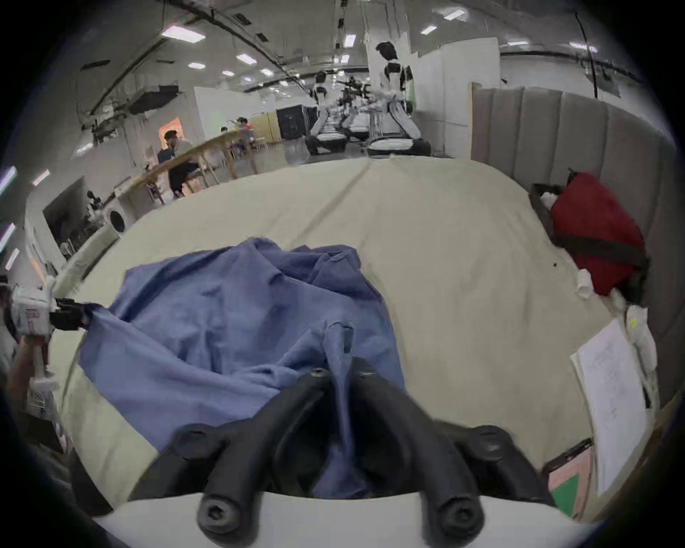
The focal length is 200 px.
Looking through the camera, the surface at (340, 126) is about 373 cm away.
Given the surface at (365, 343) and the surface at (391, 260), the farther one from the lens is the surface at (391, 260).
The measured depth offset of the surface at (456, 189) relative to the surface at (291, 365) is 30 cm.
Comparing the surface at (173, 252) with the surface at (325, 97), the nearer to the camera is the surface at (173, 252).
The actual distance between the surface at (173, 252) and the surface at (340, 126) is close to 466 cm.
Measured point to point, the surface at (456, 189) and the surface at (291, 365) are 52 cm apart.
